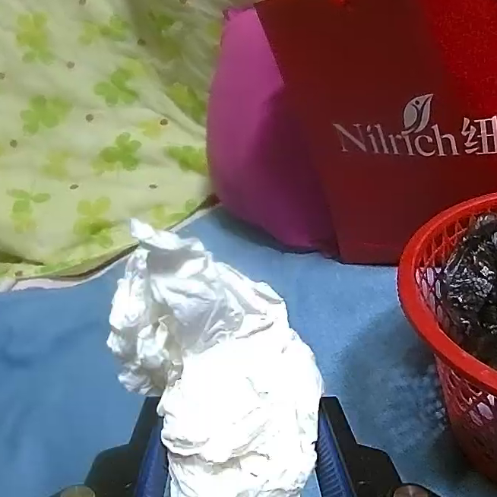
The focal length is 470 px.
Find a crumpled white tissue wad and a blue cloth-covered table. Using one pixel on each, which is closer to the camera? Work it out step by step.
Crumpled white tissue wad: pixel (217, 388), depth ≈ 10.5 cm
Blue cloth-covered table: pixel (22, 378), depth ≈ 68.0 cm
Comparison: 10.5 < 68.0
Answer: crumpled white tissue wad
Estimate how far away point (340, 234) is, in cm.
55.1
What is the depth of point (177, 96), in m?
1.03
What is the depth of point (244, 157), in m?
0.64
